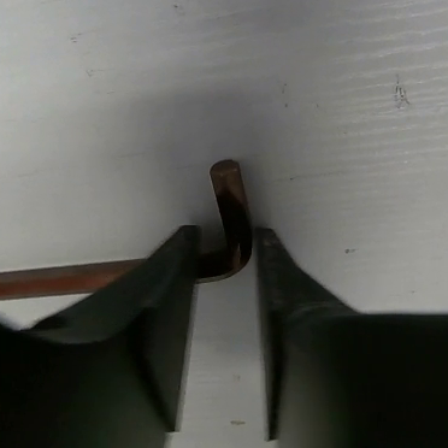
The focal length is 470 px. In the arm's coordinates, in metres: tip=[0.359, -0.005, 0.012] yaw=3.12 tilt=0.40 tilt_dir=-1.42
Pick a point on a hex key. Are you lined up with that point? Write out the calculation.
Hex key: pixel (220, 264)
Going straight down, the gripper lands at: (225, 238)
Offset right in the picture: about -0.002 m
Offset up in the picture: about -0.009 m
Picture right, in the arm's axes = (cos(yaw), sin(yaw)) = (cos(3.12), sin(3.12)) = (-1.000, 0.022)
Picture up, in the arm's axes = (-sin(yaw), cos(yaw)) = (-0.022, -1.000)
Move = offset right * picture right + offset up * picture up = -0.002 * (-1.000, 0.022) + (-0.009) * (-0.022, -1.000) = (0.002, 0.009) m
Goal = tip + move = (0.359, -0.005) + (0.002, 0.009) = (0.361, 0.004) m
Distance to move = sqrt(0.002^2 + 0.009^2) = 0.009 m
Lined up (within 0.02 m)? 0.009 < 0.02, so yes
